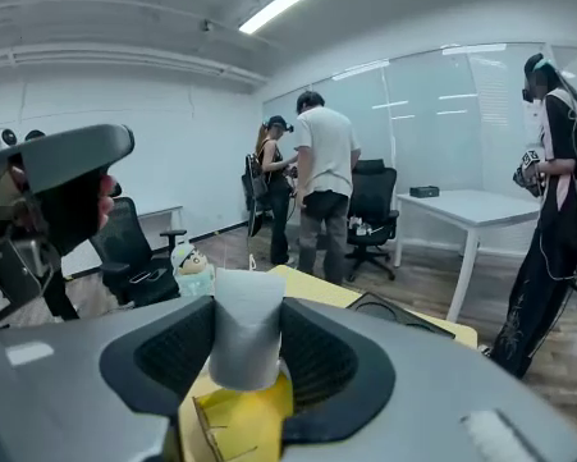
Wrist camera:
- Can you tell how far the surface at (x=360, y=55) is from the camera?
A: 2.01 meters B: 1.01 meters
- A
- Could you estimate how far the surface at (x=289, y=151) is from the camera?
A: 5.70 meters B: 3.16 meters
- B
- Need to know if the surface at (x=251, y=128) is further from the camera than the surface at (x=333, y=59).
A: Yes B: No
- A
